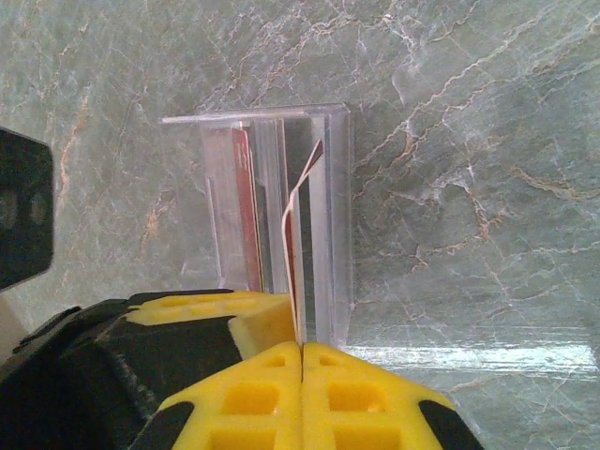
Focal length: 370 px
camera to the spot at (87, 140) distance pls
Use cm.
About 28.2 cm.
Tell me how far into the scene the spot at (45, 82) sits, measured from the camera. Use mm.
290 mm from the camera.
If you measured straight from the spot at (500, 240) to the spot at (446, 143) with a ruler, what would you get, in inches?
Estimated: 1.8 in.
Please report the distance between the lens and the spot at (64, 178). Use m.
The spot at (64, 178) sits about 0.314 m away.
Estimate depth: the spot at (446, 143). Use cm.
The depth is 15.2 cm.
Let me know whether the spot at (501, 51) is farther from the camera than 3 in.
Yes
